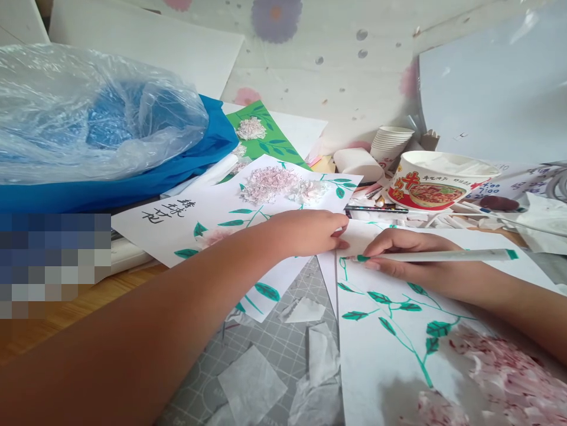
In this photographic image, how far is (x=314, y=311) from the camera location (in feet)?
0.530

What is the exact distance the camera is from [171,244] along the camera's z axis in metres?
0.206

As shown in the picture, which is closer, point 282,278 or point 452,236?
point 282,278

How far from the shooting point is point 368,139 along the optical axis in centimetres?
44.0

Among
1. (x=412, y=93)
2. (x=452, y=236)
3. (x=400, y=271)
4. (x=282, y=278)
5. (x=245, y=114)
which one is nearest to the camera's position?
(x=400, y=271)

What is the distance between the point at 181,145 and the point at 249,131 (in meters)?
0.182

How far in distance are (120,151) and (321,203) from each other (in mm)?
280

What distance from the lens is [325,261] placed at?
0.208m

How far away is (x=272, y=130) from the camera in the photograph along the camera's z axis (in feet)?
1.354

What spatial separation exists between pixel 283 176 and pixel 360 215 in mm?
153

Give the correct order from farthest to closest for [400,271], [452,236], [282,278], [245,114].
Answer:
[245,114] → [452,236] → [282,278] → [400,271]

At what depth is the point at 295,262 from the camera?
208mm

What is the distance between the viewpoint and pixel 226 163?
0.319 meters

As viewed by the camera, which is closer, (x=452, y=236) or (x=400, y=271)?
(x=400, y=271)

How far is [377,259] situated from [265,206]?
17.6 cm

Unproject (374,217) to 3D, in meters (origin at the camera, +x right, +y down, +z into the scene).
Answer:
(0.141, 0.010, 0.281)

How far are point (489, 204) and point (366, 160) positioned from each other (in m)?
0.234

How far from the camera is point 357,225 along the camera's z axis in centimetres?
24.8

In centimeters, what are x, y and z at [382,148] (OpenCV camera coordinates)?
(21.7, -18.6, 39.2)

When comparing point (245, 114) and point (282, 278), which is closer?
point (282, 278)

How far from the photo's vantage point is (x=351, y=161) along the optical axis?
1.231ft

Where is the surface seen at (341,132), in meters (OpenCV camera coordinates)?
(0.142, -0.262, 0.443)

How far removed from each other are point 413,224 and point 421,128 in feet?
0.892
